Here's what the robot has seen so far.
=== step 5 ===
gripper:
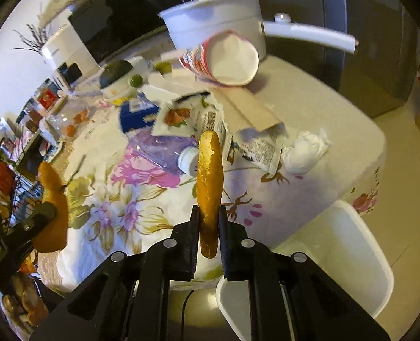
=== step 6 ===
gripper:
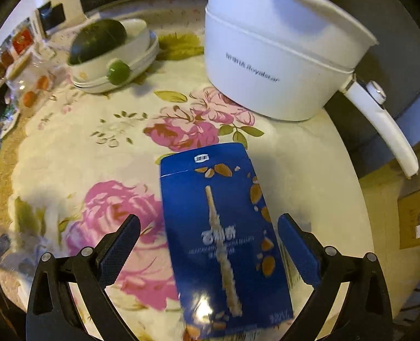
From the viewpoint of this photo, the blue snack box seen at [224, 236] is 115 millimeters away.
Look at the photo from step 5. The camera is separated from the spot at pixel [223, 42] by 202 millimeters.
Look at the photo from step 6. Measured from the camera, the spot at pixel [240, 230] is 117 millimeters away.
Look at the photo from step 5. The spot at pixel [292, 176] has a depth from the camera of 174 millimeters.
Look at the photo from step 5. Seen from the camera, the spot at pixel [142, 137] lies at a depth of 202 millimeters.
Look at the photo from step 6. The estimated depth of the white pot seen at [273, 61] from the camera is 131 millimeters.
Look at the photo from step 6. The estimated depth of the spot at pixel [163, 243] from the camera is 154 millimeters.
